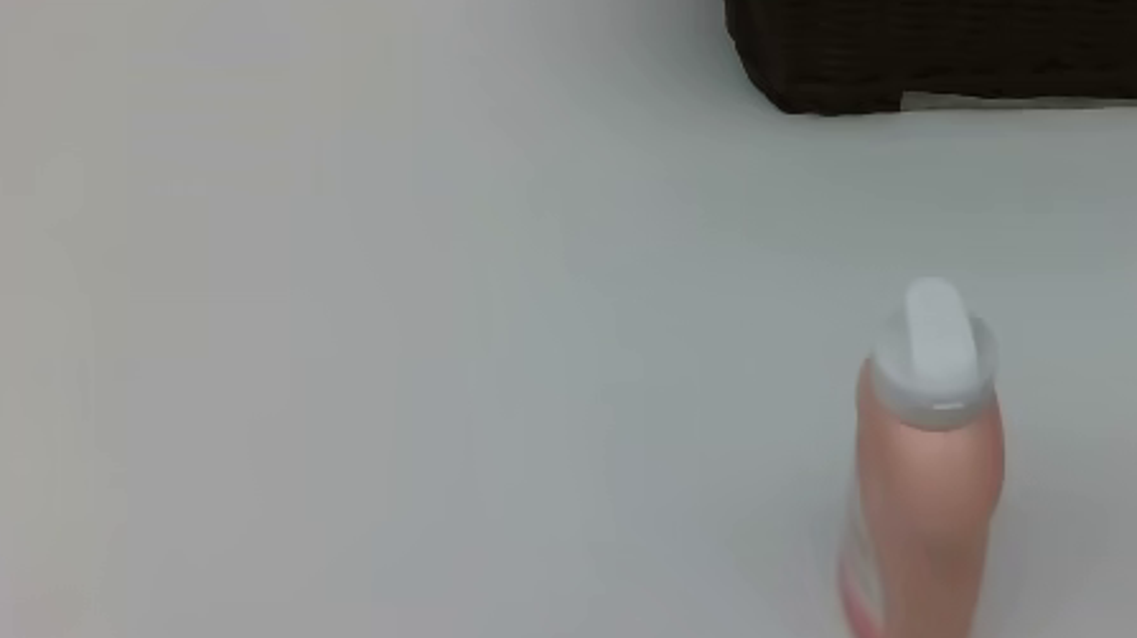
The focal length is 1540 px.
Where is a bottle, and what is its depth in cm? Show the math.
Position in the image: (927, 489)
Edge pixels: (859, 476), (1001, 490)
Size in pixels = √((1001 − 859)² + (490 − 476)²) = 143 px
Physical size ≈ 3.3 cm
Depth = focal length × physical size / size in pixels = 1540 × 3.3 / 143 = 35.5 cm
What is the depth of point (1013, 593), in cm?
42.2
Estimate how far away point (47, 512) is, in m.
0.429
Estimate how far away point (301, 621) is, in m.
0.411
